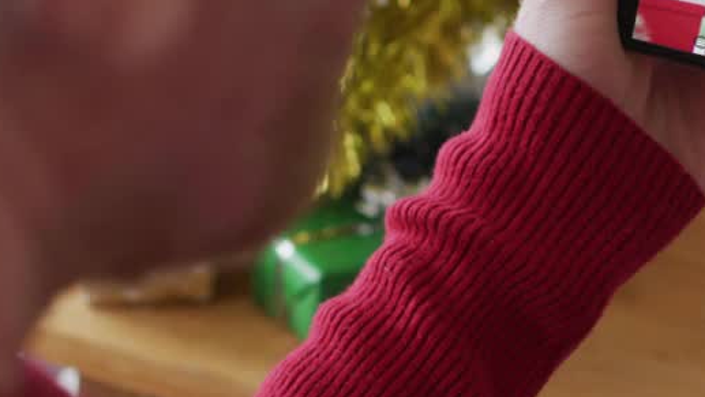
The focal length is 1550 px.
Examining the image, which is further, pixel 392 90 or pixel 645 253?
pixel 392 90

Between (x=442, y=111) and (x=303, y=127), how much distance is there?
70 cm

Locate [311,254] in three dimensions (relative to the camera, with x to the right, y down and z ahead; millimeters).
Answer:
(-23, 32, 890)

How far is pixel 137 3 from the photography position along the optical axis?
0.27 m

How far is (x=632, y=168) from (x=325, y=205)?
12.5 inches

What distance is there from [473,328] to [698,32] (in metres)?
0.16

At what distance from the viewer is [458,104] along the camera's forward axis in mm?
1033

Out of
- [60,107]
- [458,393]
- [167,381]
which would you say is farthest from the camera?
[167,381]

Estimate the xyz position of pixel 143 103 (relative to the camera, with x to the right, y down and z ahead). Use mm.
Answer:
(-38, -18, 288)

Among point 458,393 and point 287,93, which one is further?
point 458,393

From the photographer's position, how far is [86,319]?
0.91 m

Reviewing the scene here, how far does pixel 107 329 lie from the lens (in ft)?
2.96

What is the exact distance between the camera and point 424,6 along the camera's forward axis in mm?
903

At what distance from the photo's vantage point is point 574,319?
2.16 feet

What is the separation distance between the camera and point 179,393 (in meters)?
0.88

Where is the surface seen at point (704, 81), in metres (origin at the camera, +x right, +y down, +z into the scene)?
(0.16, -0.05, 0.70)

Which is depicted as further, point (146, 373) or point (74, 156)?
point (146, 373)

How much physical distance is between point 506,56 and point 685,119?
0.28 feet

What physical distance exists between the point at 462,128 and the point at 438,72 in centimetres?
7

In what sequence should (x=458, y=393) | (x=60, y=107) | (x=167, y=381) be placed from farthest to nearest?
(x=167, y=381) > (x=458, y=393) > (x=60, y=107)

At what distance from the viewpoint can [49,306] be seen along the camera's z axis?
33cm

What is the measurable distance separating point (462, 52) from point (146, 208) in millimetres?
661

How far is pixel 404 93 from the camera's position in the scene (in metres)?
0.94
